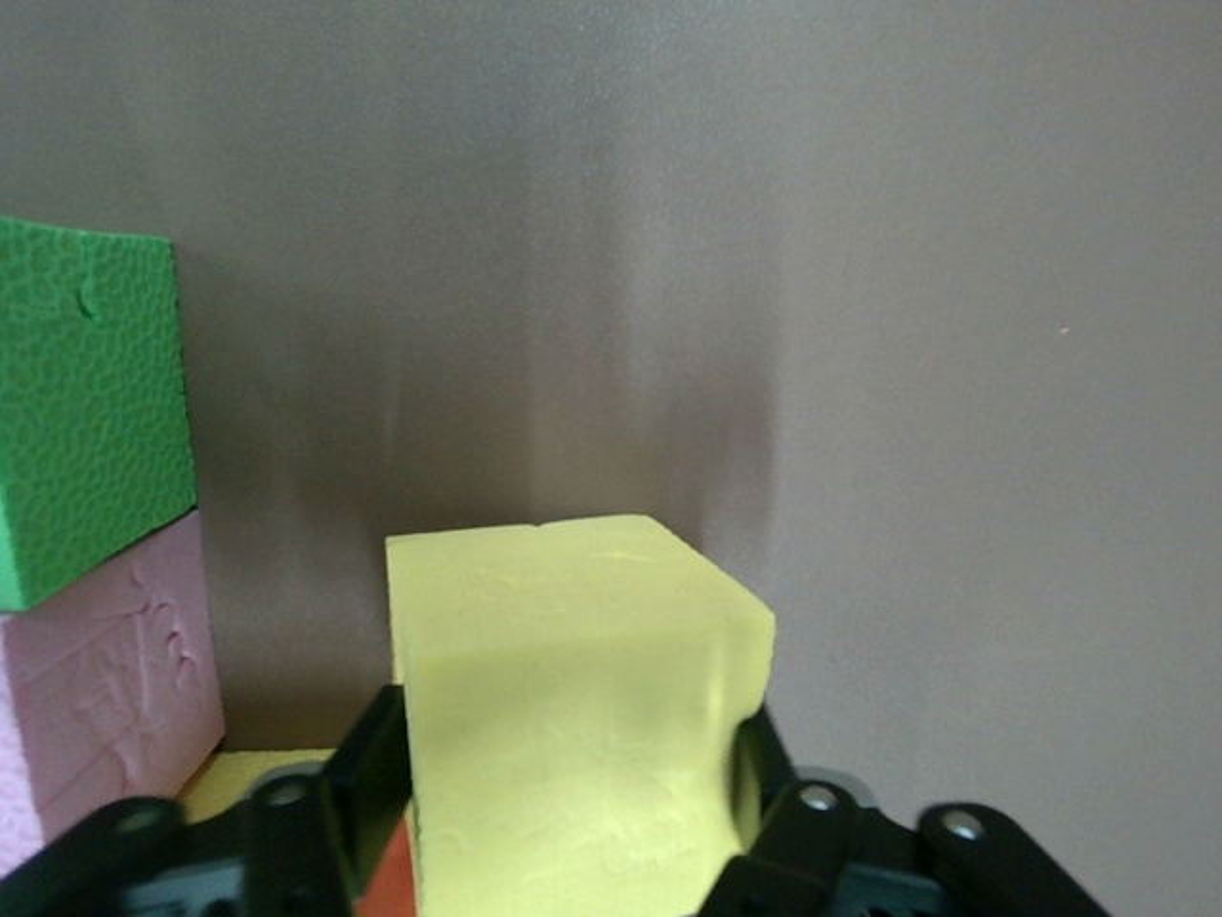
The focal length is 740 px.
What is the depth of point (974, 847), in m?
0.098
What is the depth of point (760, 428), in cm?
17.7
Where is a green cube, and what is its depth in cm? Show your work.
Position in the image: (83, 400)
Endpoints: (98, 234), (98, 564)
Apparent size = 564 - 234 = 330 px
True size ~ 5.9 cm
Depth = focal length * true size / apparent size = 740 * 5.9 / 330 = 13.2 cm
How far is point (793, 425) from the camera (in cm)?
17.8
